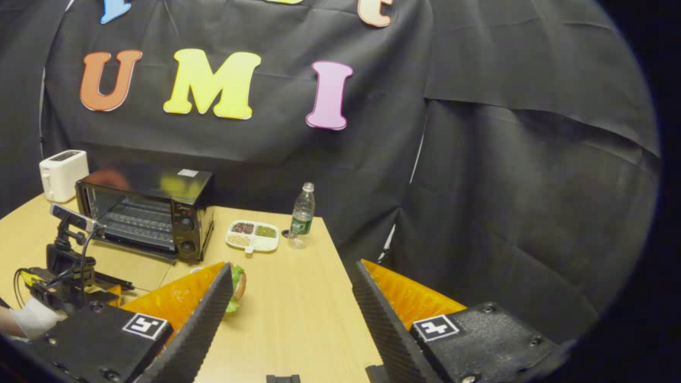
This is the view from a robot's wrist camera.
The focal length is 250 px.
Input: the point at (278, 171) further than 50 cm from cam
Output: Yes.
Input: the point at (341, 327) further than 20 cm from cam
Output: Yes.
Input: the point at (191, 90) further than 170 cm from cam
Output: No.
Input: the point at (116, 252) further than 100 cm from cam
Output: No.
Input: the point at (458, 188) further than 40 cm from cam
Output: Yes.
Input: the point at (352, 251) further than 48 cm from cam
Output: Yes.
